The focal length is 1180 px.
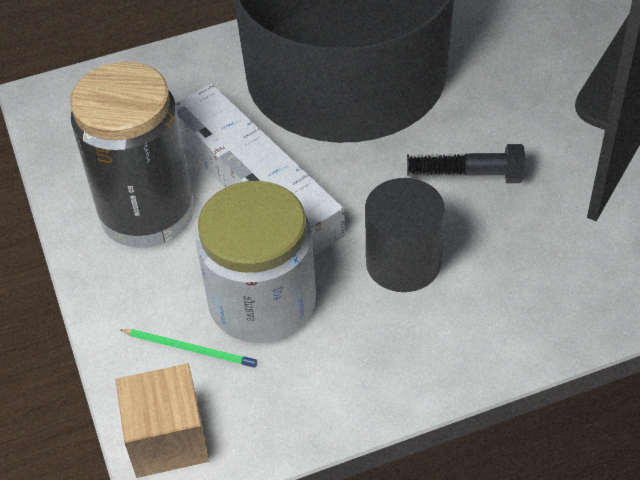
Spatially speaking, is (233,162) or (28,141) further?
(28,141)

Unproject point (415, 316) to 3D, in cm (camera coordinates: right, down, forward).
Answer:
(7.7, 6.2, 95.4)

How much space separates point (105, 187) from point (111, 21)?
1.45 meters

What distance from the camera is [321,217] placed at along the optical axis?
97.4 cm

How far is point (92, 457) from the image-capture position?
5.633 feet

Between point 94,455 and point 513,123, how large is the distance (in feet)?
3.00

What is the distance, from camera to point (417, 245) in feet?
3.03

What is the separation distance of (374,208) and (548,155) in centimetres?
21.0

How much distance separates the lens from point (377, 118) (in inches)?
41.71

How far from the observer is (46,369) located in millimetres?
1816

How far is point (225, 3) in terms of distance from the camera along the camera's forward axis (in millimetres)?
2347

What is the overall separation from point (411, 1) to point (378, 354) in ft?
1.31

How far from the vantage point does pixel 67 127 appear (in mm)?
1106

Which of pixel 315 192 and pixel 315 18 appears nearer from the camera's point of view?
pixel 315 192

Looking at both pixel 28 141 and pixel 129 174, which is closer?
pixel 129 174

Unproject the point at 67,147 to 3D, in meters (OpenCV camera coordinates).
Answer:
(-0.233, -0.085, 1.090)

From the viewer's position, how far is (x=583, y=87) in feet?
3.60
